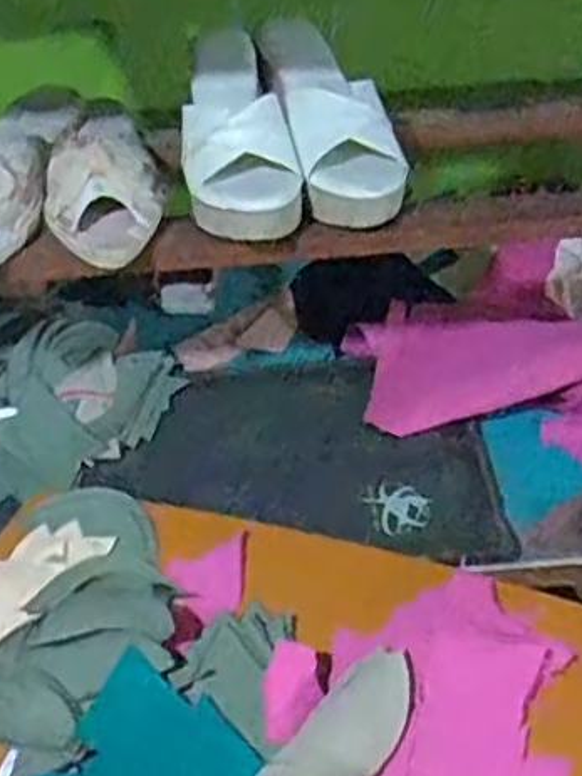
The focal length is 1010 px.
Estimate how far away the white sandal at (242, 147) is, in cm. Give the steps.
Edge pixels: (210, 32), (258, 242)
Actual size ≈ 17.1 cm
Size in the image = √((258 - 210)² + (242 - 32)²) = 215 px
Distance from the camera = focal length · actual size / size in the image = 1010 · 17.1 / 215 = 80.3 cm
